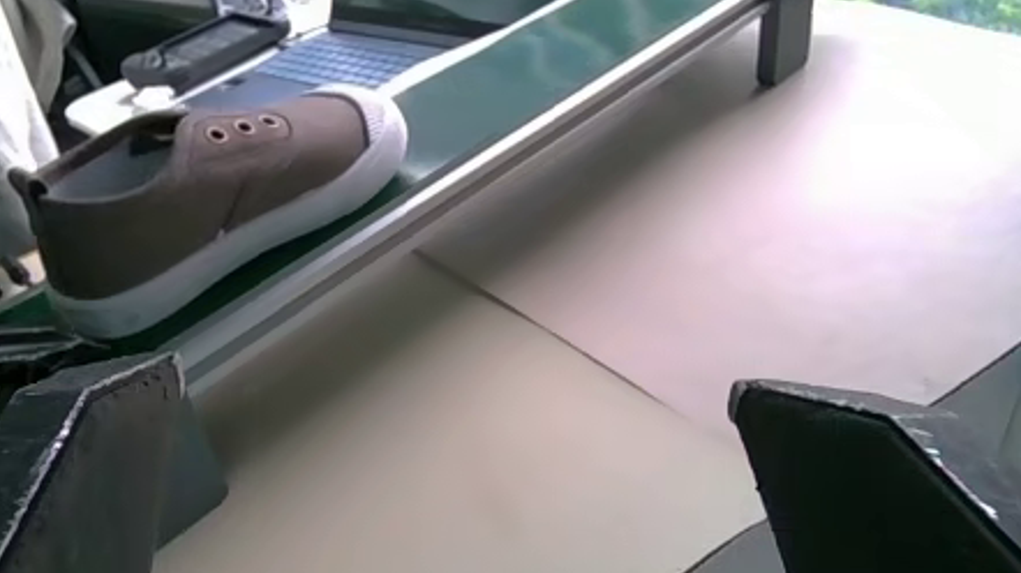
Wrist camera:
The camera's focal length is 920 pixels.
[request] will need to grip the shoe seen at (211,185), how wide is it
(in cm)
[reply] 6.3 cm
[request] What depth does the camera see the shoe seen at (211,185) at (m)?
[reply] 0.334 m
